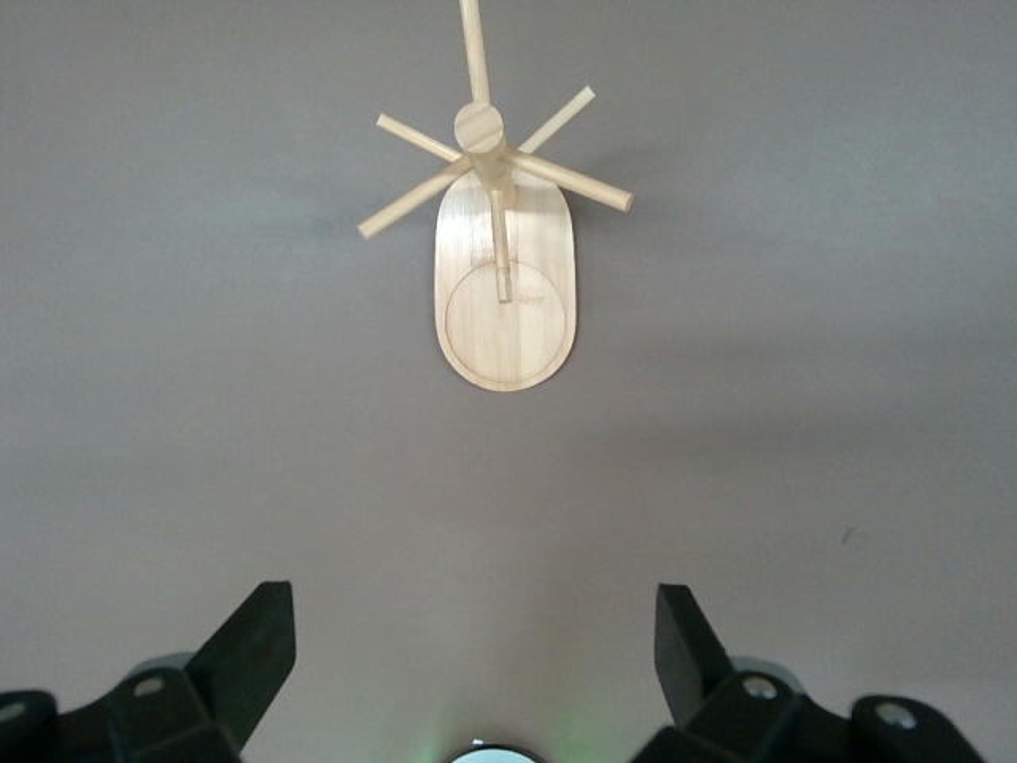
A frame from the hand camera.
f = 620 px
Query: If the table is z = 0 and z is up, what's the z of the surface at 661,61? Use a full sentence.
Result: Relative to the table, the height of the surface at 661,61 is 0 millimeters.
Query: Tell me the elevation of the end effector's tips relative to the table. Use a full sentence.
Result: The fingertips are 463 millimeters off the table.
